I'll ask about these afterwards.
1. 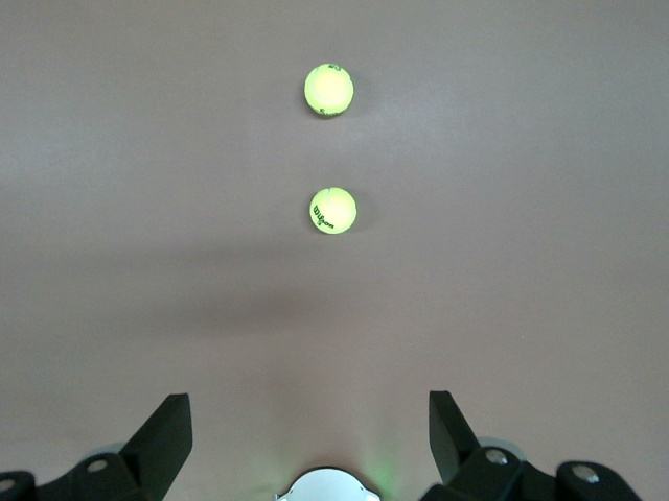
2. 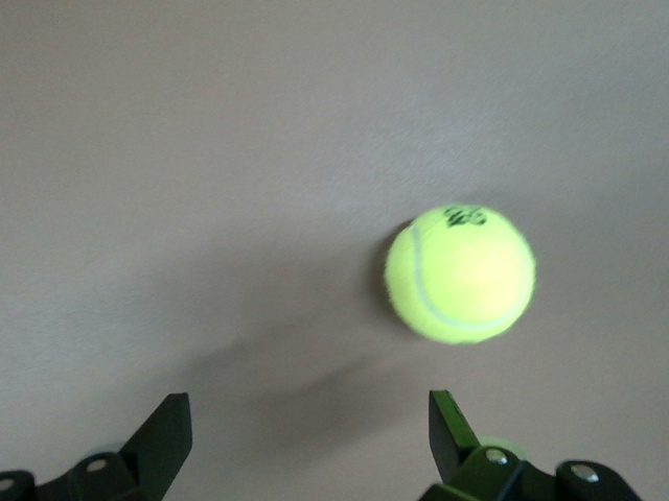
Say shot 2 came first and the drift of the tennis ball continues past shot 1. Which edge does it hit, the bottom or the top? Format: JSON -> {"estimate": "the top"}
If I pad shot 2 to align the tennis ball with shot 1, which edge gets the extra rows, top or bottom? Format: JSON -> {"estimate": "bottom"}
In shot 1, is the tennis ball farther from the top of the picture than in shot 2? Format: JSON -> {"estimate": "no"}
